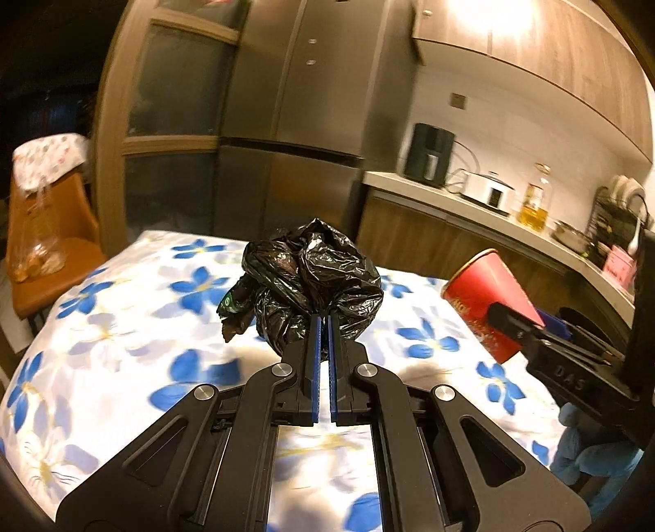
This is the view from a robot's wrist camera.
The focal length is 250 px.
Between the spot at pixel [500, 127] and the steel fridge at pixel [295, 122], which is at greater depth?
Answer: the spot at pixel [500, 127]
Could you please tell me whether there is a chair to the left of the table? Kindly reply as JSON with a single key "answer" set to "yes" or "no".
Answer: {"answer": "yes"}
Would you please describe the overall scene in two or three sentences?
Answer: This is a kitchen seen from behind a dark gripper, whose jaws reach over a table towards a crumpled bundle. Behind the table are a large refrigerator and a counter holding small appliances and a bottle of golden liquid, with wooden cabinets above. A chair stands off to the left, and a second gripper holds a red cup on the right.
